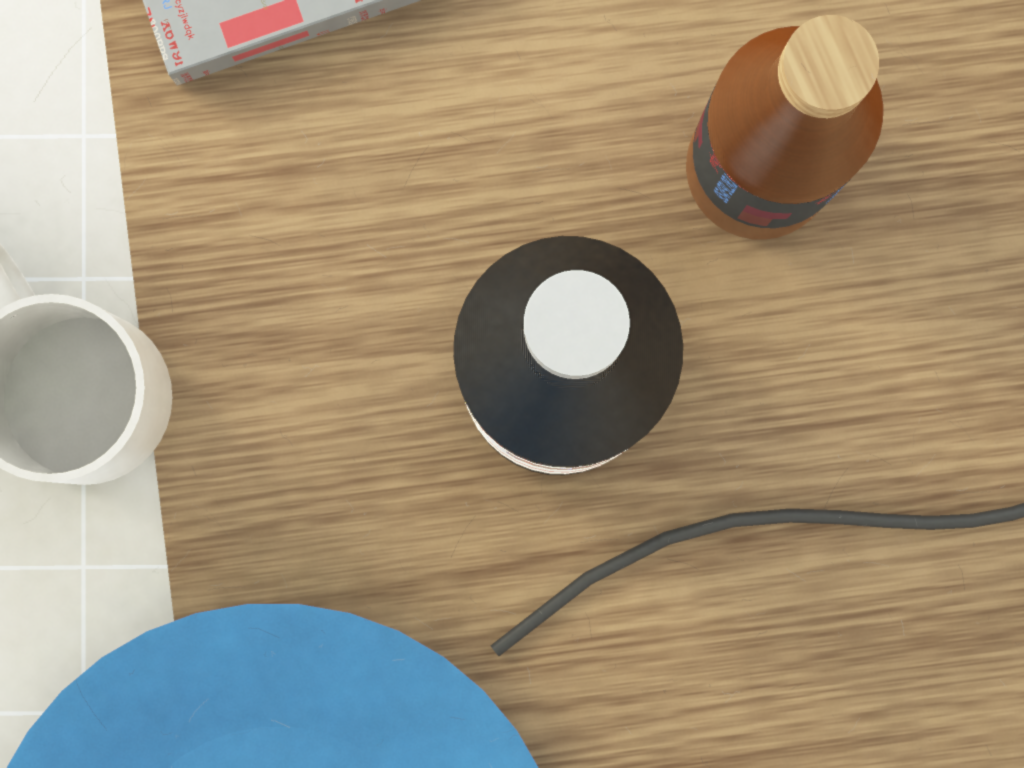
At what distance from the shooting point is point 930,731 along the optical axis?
39.45 inches

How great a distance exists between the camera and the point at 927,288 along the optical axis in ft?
3.319

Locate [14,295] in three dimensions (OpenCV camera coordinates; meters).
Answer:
(-0.188, -0.034, 0.947)

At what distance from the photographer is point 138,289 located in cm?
101.2

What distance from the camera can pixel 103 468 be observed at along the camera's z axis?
94.3 centimetres

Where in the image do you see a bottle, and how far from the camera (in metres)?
(567, 353), 0.709 metres

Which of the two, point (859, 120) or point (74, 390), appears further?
point (74, 390)

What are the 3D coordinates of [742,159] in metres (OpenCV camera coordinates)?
(0.080, -0.078, 0.868)

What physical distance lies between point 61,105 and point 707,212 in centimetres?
26.6

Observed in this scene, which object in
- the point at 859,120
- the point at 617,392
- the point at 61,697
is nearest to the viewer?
the point at 617,392

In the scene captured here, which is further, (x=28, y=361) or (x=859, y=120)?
(x=28, y=361)

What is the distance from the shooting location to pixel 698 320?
1011 millimetres

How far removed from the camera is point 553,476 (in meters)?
1.008

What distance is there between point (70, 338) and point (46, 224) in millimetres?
48

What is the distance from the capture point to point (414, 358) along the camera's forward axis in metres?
1.011

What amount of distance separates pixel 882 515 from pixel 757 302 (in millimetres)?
99

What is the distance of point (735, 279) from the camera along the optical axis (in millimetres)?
1012

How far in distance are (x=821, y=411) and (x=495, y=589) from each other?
0.150m
